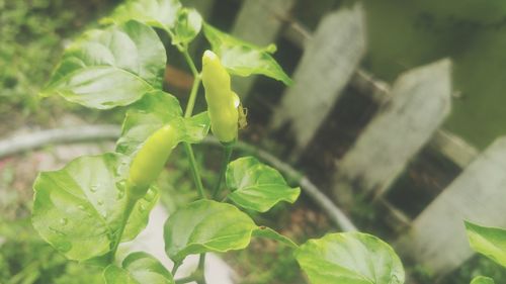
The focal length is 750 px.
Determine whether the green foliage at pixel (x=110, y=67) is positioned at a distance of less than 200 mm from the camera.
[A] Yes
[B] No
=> B
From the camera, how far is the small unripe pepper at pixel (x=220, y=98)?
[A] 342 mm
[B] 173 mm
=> A
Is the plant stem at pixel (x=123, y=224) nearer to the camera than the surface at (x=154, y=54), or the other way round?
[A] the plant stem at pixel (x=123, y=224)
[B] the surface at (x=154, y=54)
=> A
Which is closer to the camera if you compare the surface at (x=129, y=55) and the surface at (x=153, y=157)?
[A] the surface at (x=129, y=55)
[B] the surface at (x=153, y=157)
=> B
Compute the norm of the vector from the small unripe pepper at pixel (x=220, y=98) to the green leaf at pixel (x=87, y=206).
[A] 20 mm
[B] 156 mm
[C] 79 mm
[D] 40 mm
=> C
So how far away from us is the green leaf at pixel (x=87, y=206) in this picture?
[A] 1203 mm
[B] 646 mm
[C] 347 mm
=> C
